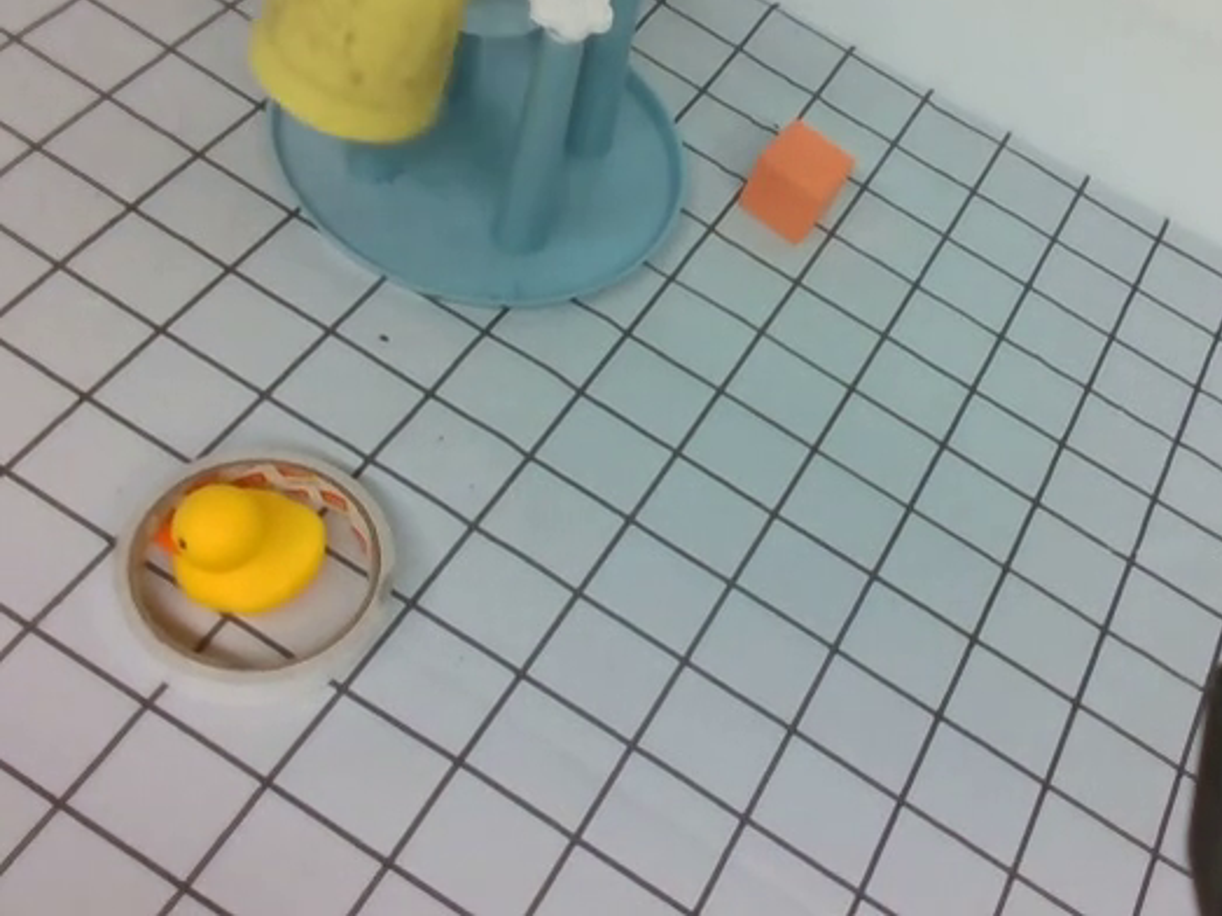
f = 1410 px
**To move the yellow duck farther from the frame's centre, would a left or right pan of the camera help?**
right

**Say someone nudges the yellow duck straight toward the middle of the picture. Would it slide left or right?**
right

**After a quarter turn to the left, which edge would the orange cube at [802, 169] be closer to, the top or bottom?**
top

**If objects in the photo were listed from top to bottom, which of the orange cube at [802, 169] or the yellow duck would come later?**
the yellow duck

